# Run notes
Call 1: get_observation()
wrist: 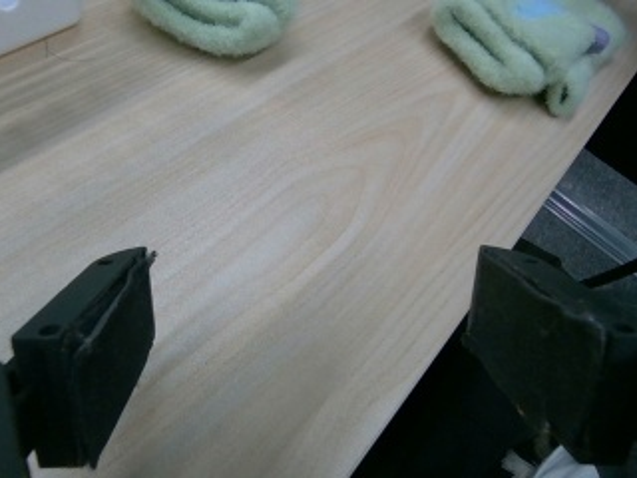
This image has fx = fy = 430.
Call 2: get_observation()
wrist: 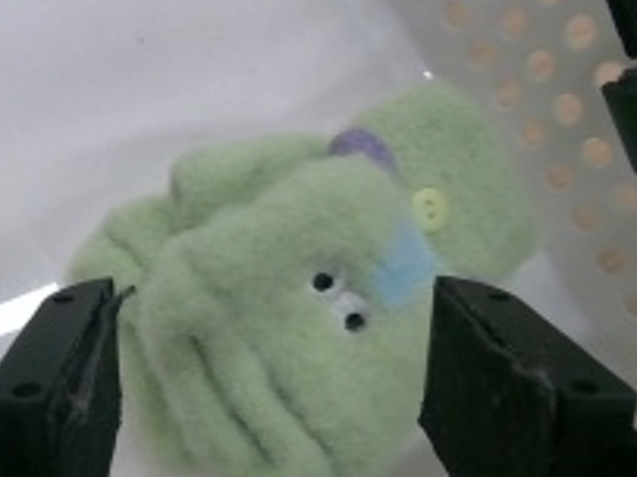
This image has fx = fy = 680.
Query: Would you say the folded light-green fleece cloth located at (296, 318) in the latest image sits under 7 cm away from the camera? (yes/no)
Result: No.
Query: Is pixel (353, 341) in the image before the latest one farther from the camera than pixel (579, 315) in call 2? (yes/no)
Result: No.
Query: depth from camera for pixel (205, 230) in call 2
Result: About 14.3 cm.
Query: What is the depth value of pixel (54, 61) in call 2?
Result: About 19.9 cm.
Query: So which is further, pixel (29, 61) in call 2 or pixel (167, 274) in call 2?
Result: Pixel (29, 61) in call 2.
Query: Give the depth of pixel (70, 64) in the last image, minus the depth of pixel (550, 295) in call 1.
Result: 12.4 cm.
